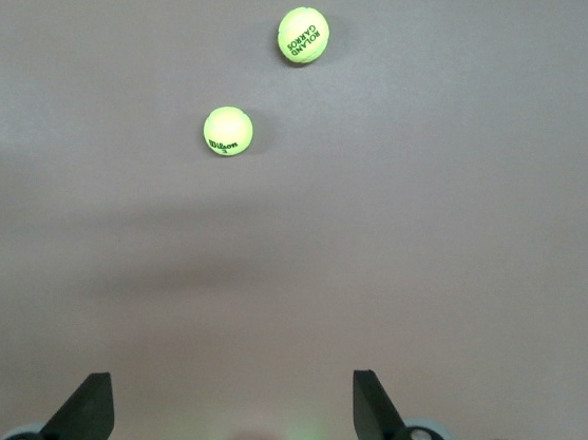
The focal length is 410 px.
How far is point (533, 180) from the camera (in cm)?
61.1
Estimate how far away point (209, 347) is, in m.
0.687
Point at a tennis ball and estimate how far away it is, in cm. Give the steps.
Pixel: (303, 27)
Edge pixels: (278, 35), (328, 35)
Apparent span = 328 - 278 = 50 px
Real span: about 6.6 cm
Distance = focal length * real span / apparent span = 410 * 6.6 / 50 = 54.1 cm
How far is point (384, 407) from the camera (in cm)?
11.9
